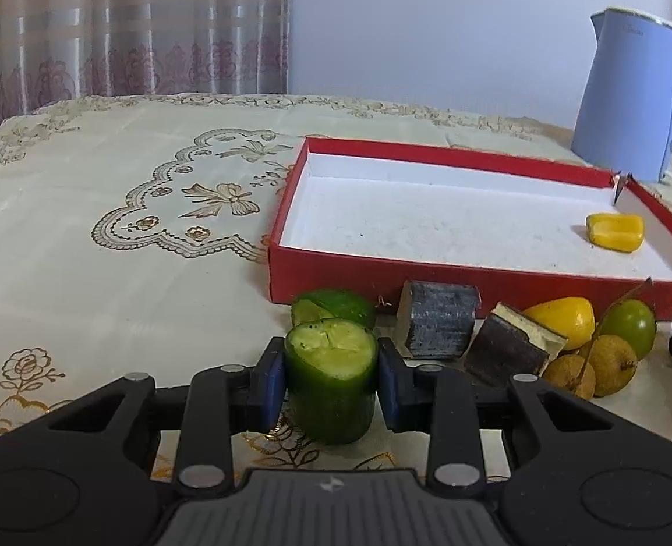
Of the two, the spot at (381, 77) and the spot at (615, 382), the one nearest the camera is the spot at (615, 382).
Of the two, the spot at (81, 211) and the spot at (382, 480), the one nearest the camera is the spot at (382, 480).
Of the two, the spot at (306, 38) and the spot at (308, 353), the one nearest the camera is the spot at (308, 353).
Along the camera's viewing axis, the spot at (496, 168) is 14.4 inches out.
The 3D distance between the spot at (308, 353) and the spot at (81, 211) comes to 10.1 inches.
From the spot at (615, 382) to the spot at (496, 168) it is 9.7 inches.
